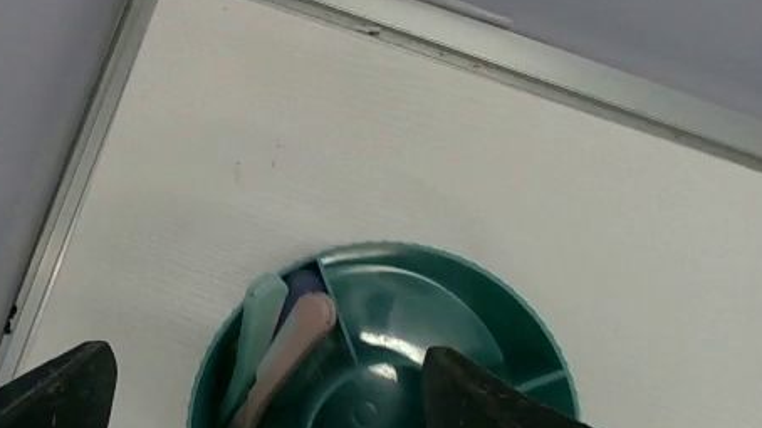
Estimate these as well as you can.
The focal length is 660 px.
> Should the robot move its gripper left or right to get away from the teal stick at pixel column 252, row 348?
Right
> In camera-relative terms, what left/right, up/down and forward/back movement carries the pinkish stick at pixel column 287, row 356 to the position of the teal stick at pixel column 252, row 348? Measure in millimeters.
Left by 14mm; up by 3mm; forward by 2mm
